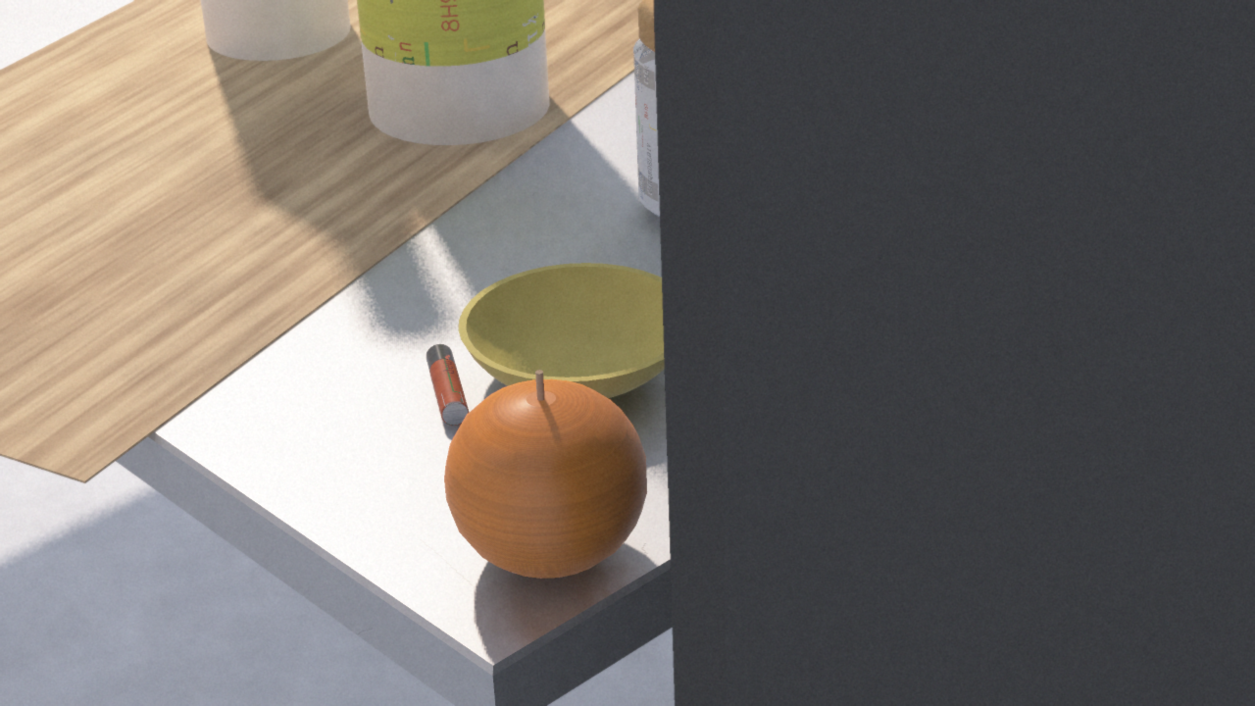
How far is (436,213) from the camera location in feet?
3.094

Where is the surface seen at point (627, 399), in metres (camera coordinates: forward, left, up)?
(0.807, 0.000, -0.018)

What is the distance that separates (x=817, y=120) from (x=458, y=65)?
1.647 feet

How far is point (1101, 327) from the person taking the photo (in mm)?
630

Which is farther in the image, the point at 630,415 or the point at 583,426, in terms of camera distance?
the point at 630,415

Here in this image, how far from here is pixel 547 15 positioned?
1.138 meters

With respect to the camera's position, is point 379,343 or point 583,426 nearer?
point 583,426

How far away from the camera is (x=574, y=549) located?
685mm

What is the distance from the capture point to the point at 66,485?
6.136 feet

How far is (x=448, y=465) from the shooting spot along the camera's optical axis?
0.698 meters

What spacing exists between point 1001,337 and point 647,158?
0.344 meters

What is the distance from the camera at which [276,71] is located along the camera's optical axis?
1086 millimetres

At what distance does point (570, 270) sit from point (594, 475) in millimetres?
185

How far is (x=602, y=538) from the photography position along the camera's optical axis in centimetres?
68.7

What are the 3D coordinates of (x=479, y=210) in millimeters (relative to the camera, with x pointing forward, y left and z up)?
(946, 65, 63)

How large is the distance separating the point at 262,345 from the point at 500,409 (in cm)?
19.0

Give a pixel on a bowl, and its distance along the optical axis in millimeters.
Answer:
(570, 327), 845 millimeters

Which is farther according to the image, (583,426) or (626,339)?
(626,339)
